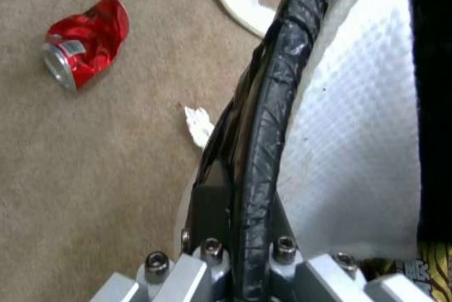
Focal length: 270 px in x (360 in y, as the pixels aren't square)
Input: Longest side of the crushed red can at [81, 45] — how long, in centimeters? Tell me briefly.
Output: Approximately 12.7 cm.
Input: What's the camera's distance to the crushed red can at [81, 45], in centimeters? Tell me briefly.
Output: 36.2 cm or so.
